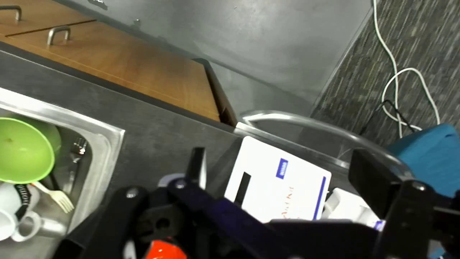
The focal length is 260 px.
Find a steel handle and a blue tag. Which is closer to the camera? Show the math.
Steel handle: at (64, 28), depth ~ 63.5 cm
Blue tag: at (283, 162), depth ~ 48.7 cm
Comparison: 48.7 < 63.5
Closer to the camera: blue tag
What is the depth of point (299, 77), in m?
1.391
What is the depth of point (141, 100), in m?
0.443
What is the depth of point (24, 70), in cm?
39.5
